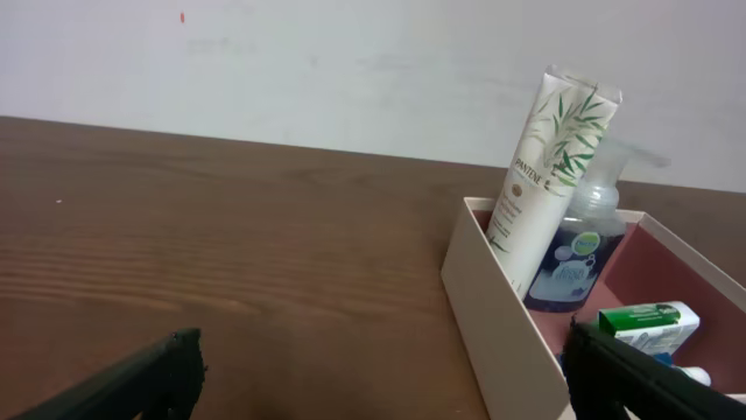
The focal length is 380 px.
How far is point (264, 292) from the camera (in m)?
0.331
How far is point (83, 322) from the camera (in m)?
0.279
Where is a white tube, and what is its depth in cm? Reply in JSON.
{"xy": [574, 109], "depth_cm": 24.6}
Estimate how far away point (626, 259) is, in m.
0.380
